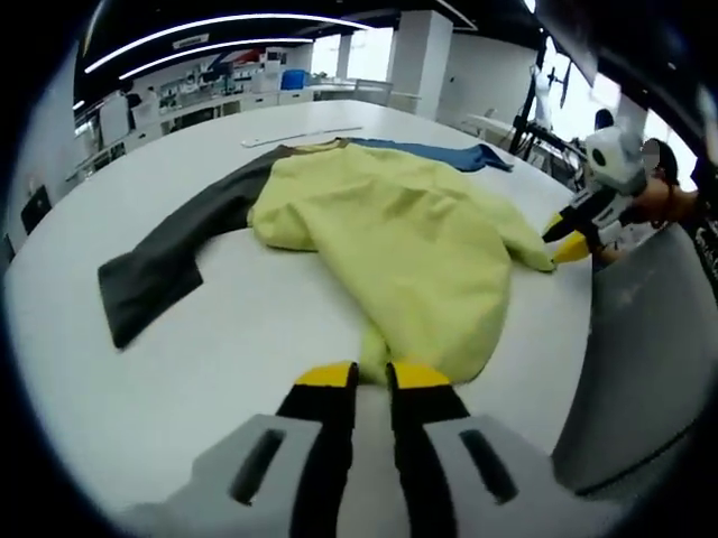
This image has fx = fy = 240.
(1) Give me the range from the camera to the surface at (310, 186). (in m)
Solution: 0.259
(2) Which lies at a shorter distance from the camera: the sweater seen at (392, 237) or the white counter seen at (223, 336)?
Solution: white counter
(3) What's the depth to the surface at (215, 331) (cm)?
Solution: 12.7
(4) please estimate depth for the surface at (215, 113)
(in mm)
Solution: 2131
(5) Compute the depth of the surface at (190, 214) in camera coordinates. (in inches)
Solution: 7.8
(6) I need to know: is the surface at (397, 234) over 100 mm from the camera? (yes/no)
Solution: yes
